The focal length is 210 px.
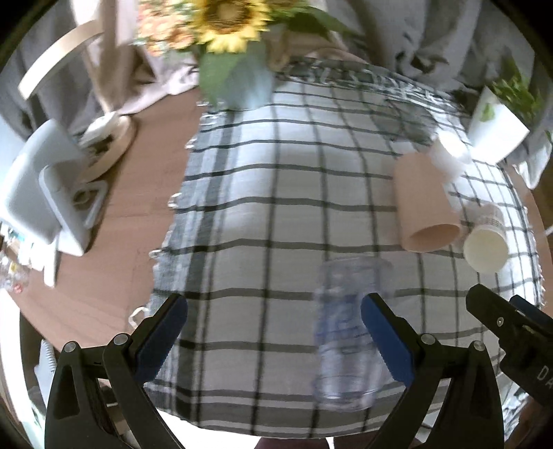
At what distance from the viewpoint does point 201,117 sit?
0.328 m

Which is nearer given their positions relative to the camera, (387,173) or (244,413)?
(244,413)

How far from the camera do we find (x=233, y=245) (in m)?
0.227

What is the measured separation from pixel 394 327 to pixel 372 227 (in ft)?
0.571

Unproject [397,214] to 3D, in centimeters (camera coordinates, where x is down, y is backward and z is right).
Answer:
(-2.5, -23.2, 15.4)

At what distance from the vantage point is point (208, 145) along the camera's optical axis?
29.5 centimetres

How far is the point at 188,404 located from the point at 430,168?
38.0 cm

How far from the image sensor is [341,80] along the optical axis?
0.356m

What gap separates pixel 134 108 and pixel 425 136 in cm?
64.6

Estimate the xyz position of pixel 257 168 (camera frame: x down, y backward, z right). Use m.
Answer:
(-0.086, -0.267, -0.022)

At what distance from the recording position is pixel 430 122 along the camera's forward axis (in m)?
0.249

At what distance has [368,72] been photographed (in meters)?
0.330

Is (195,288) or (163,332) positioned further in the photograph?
(195,288)

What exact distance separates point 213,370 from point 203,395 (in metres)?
0.034

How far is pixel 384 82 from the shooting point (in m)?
0.338

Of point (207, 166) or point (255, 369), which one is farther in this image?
point (207, 166)

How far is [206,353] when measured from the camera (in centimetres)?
18.2

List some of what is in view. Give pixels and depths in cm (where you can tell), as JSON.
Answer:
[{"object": "pink cup", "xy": [425, 204], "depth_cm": 17.0}, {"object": "white bowl-shaped cup", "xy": [448, 152], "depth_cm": 20.0}, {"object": "white paper cup", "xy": [486, 242]}, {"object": "checked tablecloth", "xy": [262, 193], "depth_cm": 25.1}, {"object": "clear plastic cup", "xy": [346, 332]}]
